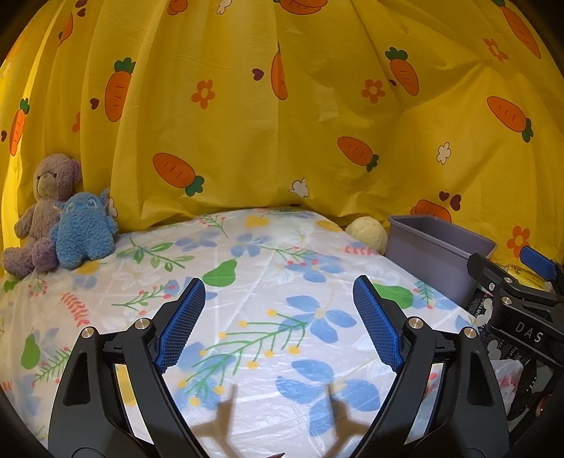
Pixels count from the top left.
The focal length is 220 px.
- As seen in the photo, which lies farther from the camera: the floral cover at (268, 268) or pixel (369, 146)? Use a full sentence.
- Ranking the floral cover at (268, 268) and pixel (369, 146) by depth, the farther comes out as pixel (369, 146).
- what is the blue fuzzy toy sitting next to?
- it's next to a purplish-grey teddy bear.
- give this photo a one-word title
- playroom
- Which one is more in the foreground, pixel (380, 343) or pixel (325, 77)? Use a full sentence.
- Comparing how far pixel (380, 343) and pixel (325, 77) are from the camera, the nearer is pixel (380, 343).
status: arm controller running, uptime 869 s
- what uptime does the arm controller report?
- the arm controller reports an uptime of 869 s.
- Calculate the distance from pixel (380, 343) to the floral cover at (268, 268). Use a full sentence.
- The direct distance between pixel (380, 343) and the floral cover at (268, 268) works out to 314 millimeters.
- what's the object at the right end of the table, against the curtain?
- a grey plastic bin
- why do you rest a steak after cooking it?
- resting lets the juices settle back into the meat so fewer run out when you cut it.
